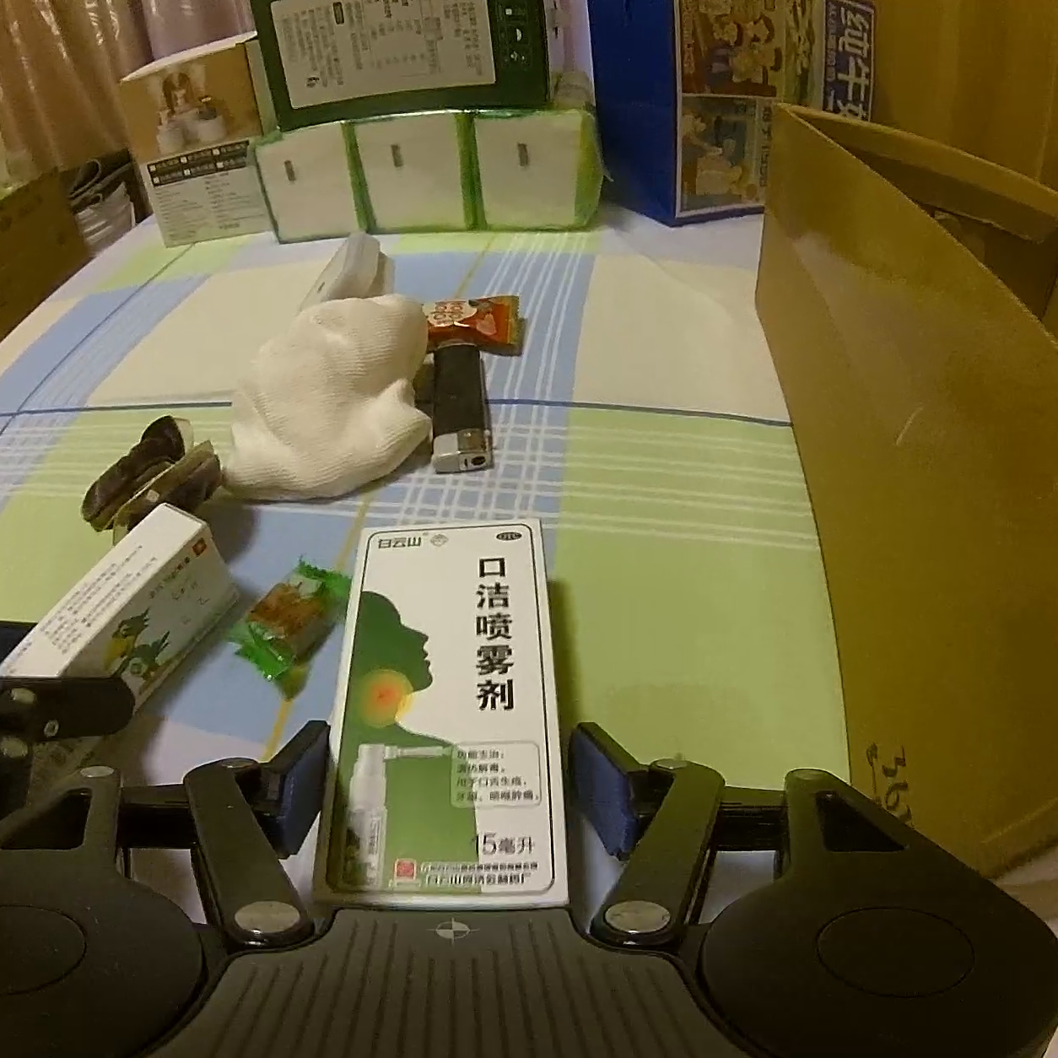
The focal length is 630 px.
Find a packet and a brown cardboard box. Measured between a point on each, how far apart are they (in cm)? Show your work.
Packet: at (295, 614), depth ~ 20.0 cm
Brown cardboard box: at (957, 397), depth ~ 10.2 cm
Difference across the image ~ 17.0 cm
Depth difference = 20.0 - 10.2 = 9.8 cm
Total distance = sqrt(difference across the image**2 + depth difference**2) = sqrt(17.0**2 + 9.8**2) = 19.6 cm
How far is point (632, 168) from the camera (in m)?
0.398
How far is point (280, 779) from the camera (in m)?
0.102
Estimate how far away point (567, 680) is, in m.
0.190
